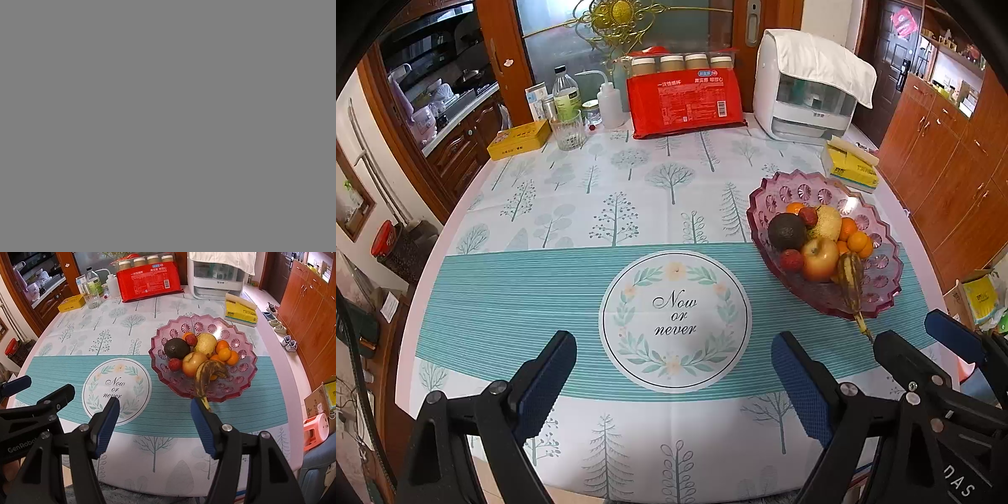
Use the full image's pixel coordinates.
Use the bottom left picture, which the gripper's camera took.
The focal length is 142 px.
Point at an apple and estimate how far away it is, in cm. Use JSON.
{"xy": [192, 360], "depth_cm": 31.2}
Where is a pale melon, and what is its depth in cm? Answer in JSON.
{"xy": [205, 341], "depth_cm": 34.1}
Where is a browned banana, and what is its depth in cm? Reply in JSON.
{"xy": [205, 379], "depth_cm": 25.0}
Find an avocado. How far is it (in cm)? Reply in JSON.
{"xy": [176, 349], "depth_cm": 33.6}
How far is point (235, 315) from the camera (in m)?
0.448
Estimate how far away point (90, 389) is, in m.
0.373
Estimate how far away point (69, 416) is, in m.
0.327
